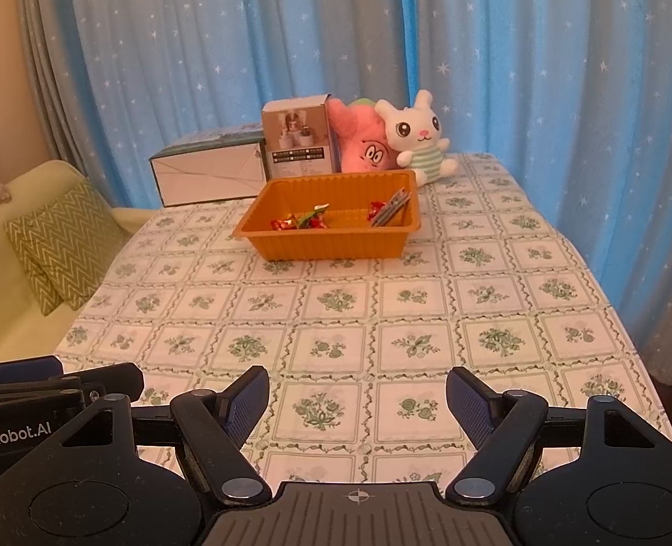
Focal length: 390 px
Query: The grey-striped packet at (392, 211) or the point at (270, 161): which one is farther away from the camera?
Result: the point at (270, 161)
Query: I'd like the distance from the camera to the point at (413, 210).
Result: 574 mm
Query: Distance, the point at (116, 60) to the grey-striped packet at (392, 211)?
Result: 1268 mm
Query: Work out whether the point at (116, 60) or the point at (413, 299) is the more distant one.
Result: the point at (116, 60)
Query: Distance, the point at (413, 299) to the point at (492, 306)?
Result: 106 mm
